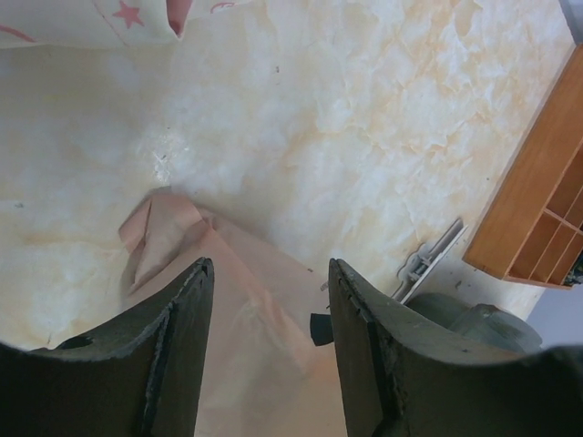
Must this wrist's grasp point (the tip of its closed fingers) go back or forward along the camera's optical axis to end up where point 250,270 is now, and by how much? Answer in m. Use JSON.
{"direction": "forward", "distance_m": 0.039}

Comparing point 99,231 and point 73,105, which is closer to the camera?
point 73,105

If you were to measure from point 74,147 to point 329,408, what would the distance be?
0.519ft

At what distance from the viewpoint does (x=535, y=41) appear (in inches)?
14.67

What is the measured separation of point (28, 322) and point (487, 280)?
550 millimetres

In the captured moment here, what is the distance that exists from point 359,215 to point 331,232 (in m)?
0.030

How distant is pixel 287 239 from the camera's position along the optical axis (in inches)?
10.91

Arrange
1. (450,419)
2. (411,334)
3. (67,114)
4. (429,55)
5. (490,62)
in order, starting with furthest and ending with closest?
1. (490,62)
2. (429,55)
3. (67,114)
4. (411,334)
5. (450,419)

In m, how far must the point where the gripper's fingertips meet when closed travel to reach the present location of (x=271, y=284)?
0.039

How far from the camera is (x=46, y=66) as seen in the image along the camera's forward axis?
0.151m

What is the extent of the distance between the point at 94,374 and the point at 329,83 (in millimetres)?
227

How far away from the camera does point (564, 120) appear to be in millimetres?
426

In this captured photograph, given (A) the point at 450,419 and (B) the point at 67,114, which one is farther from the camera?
(B) the point at 67,114

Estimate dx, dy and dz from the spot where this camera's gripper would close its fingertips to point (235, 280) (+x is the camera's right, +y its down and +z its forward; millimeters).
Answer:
(-18, 10, 34)

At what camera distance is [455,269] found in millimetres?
473

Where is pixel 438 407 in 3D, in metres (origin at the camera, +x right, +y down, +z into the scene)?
(0.021, 0.027, 0.056)

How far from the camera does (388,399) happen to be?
0.077 meters

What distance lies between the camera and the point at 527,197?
437 mm

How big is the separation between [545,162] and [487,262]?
0.123m

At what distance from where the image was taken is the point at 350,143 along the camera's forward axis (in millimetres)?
276

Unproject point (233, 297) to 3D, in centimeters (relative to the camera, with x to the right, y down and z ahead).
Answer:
(-2.7, 3.6, 18.0)

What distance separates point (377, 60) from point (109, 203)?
0.189 m

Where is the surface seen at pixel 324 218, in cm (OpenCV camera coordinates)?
(2.4, 0.0, 29.2)

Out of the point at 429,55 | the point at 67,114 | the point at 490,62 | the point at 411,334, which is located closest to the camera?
the point at 411,334

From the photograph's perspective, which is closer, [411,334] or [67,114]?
[411,334]

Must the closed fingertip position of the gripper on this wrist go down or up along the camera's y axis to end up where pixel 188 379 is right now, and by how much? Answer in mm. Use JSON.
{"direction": "down", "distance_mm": 23}

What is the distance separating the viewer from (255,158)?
0.232m
